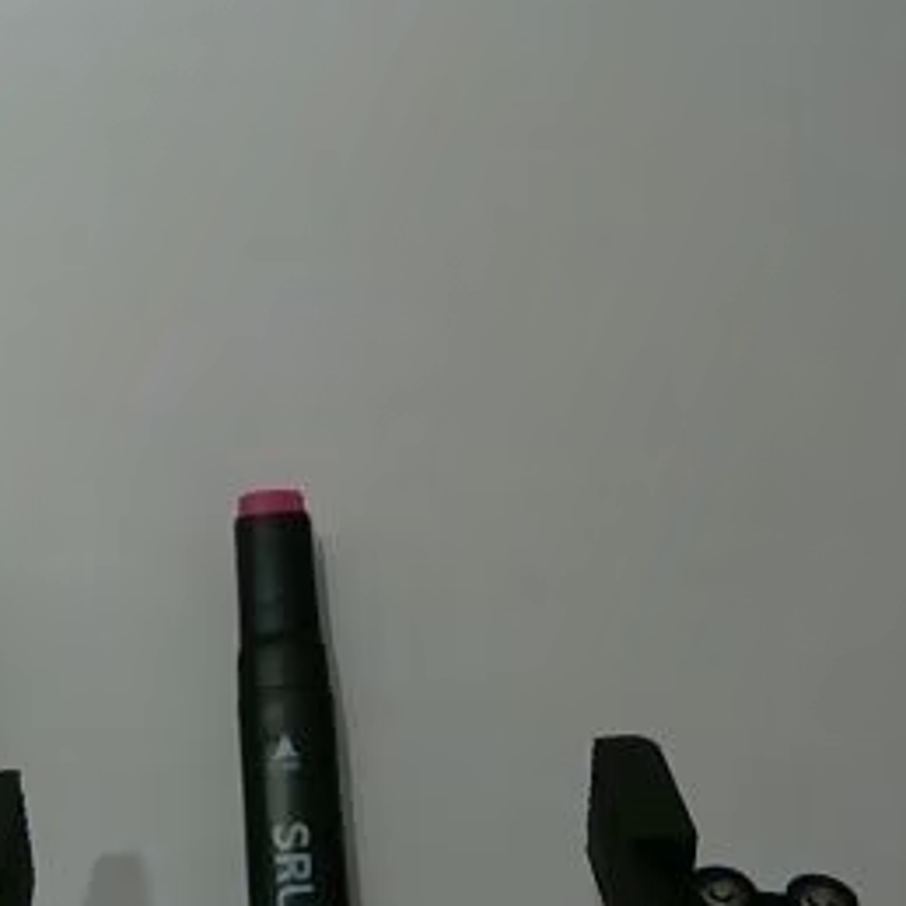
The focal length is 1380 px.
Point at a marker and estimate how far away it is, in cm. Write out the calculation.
Pixel: (288, 722)
Opposite edges: (245, 789), (336, 783)
Apparent size = √((336 - 245)² + (789 - 783)²) = 91 px
Actual size ≈ 1.4 cm
Depth = focal length · actual size / apparent size = 1380 · 1.4 / 91 = 21.2 cm
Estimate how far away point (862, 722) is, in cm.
23.3
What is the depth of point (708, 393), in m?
0.266
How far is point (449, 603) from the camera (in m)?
0.247
